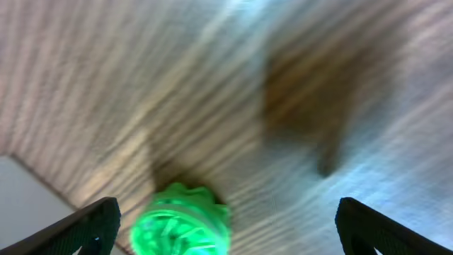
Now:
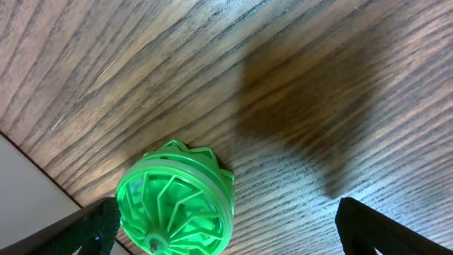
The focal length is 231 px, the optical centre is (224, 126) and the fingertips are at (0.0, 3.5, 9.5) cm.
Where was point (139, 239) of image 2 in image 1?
out of view
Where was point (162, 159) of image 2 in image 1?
[167, 203]
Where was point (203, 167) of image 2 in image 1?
[198, 206]
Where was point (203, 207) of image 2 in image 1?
[201, 239]
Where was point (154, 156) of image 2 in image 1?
[161, 200]
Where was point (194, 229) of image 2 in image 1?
out of view
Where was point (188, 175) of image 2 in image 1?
[186, 215]
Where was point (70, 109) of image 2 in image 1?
[96, 163]
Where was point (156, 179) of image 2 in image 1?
[163, 219]
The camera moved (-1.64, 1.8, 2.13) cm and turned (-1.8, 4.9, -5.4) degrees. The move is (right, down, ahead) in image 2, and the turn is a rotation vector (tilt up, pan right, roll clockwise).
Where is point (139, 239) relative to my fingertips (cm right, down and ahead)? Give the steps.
Match in image 1: out of view, so can't triangulate
Estimated depth ≈ 9.5 cm
Right of the camera = (x − centre x) × depth ÷ focal length = (139 − 224) × 9.5 ÷ 231 = -3.5 cm
Down from the camera = (y − centre y) × depth ÷ focal length = (239 − 126) × 9.5 ÷ 231 = 4.6 cm
Offset = (right, down, depth) − fingertips = (-3.5, 4.6, 9.5) − (0.0, 3.5, 9.5) = (-3.5, 1.1, 0.0) cm
Is that point where the fingertips would close? maybe
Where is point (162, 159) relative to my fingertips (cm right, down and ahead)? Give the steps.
Match in image 1: (167, 203)
Lens distortion: small
With the camera's turn undone = (167, 203) rotated by (1.8, -4.9, 5.4) degrees = (139, 190)
Shift in y = 190 − 159 = 31 px
Pixels from centre = 190 − 126 = 64 px
Depth = (focal length × move down − pixels from centre × move ahead) ÷ shift = (231 × 1.8 − 64 × 2.13) ÷ 31 = (415.8 − 136.32) ÷ 31 = 279.48 ÷ 31 = 9.0 cm
Right of the camera = (x − centre x) × depth ÷ focal length = (162 − 224) × 9.0 ÷ 231 = -2.4 cm
Down from the camera = (y − centre y) × depth ÷ focal length = (159 − 126) × 9.0 ÷ 231 = 1.3 cm
Offset = (right, down, depth) − fingertips = (-2.4, 1.3, 9.0) − (0.0, 3.5, 9.5) = (-2.4, -2.2, -0.5) cm
Is that point where the fingertips would close? no
